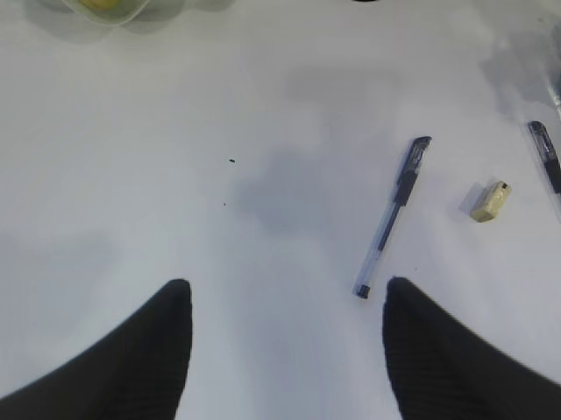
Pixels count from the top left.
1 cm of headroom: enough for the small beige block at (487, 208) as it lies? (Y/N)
N.
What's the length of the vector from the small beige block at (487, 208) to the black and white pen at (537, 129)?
~11.0 cm.
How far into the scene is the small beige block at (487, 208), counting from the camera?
~34.5 cm.
